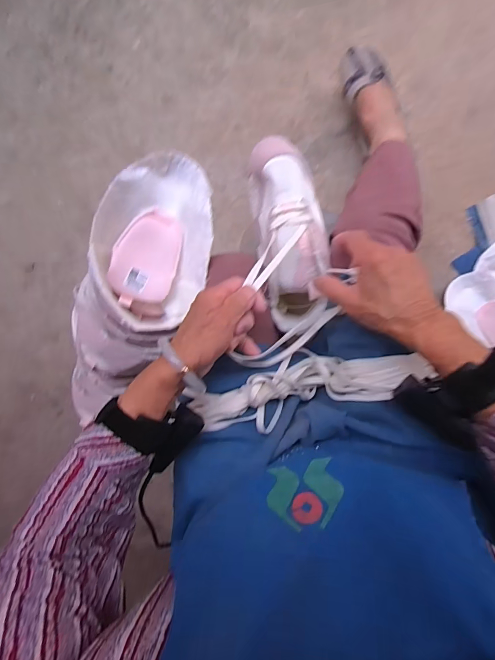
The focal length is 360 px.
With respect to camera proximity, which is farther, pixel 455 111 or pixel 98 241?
pixel 455 111

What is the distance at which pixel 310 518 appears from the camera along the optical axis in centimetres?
29.3

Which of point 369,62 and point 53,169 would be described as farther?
point 53,169

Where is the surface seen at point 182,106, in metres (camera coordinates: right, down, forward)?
(-0.152, -0.521, 0.835)

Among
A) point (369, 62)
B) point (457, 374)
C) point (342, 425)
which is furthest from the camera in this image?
point (369, 62)

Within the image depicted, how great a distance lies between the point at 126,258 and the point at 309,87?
2.056 ft

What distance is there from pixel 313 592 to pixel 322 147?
2.588 feet

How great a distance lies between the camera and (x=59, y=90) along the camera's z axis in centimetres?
89.7

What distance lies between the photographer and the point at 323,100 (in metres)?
0.776

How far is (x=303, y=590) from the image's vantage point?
246 mm

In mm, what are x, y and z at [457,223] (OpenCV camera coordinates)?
(426, -216, 728)

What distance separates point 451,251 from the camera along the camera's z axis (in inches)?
28.44

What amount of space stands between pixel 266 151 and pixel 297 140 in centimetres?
40.3

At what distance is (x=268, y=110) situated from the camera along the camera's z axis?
31.58 inches

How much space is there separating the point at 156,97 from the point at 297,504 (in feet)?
3.004

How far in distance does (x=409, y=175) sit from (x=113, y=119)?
28.16 inches

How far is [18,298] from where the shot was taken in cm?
91.2

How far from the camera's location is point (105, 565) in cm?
32.6

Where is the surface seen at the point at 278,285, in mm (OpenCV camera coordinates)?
(38, -55, 446)

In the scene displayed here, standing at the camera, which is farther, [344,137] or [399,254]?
[344,137]

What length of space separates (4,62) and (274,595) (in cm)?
128.1

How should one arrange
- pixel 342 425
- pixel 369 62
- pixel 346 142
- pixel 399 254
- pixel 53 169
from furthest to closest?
pixel 53 169, pixel 346 142, pixel 369 62, pixel 342 425, pixel 399 254

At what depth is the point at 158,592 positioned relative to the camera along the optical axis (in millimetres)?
284
